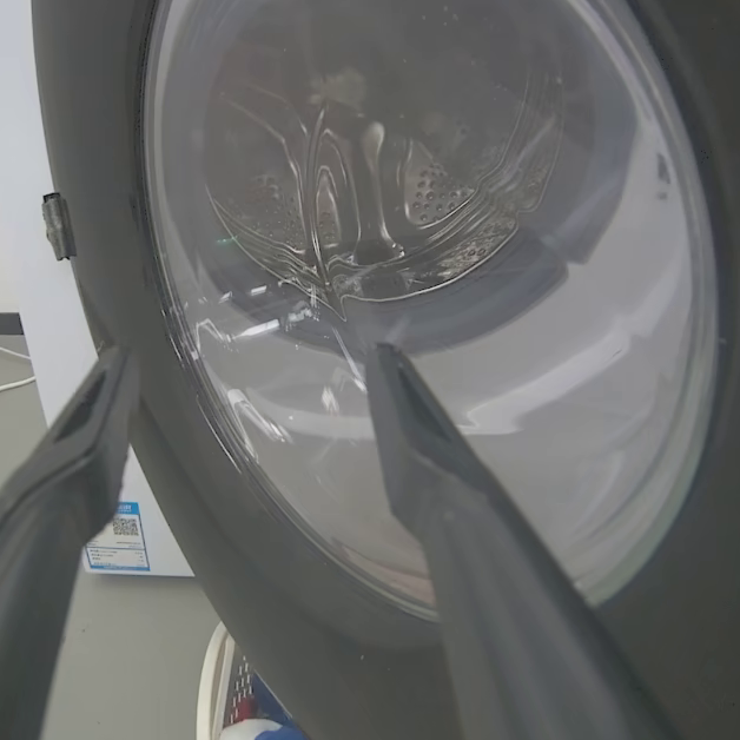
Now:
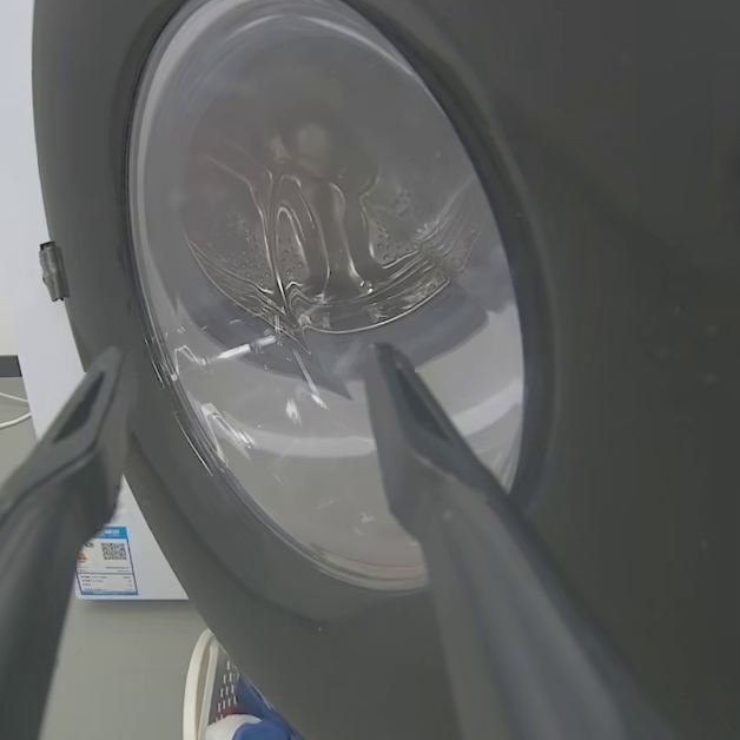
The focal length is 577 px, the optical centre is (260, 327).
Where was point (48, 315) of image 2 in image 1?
[54, 273]
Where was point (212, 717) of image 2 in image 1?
[227, 718]
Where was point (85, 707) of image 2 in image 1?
[93, 687]
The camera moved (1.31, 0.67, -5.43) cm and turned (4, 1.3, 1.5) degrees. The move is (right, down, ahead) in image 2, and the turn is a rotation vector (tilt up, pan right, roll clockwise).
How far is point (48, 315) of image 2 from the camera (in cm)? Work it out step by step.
Match in image 1: (54, 273)
Lens distortion: small
Without the rotation = (54, 273) rotated by (-4, -1.3, -1.5) degrees = (39, 319)
Disparity in x = 39 - 48 = -9 px, too small to triangulate
Estimated depth ≈ 51.4 cm
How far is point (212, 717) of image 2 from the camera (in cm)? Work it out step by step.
Match in image 1: (227, 718)
Lens distortion: small
Without the rotation = (227, 718) rotated by (-4, -1.3, -1.5) degrees = (223, 781)
Disparity in y = 781 - 717 = 64 px
Pixels from centre = 781 - 327 = 454 px
Depth = (focal length * move down - pixels from centre * move ahead) / disparity = (577 * 0.67 - 454 * (-5.43)) / 64 = (386.59 - (-2465.22)) / 64 = 2851.81 / 64 = 44.6 cm
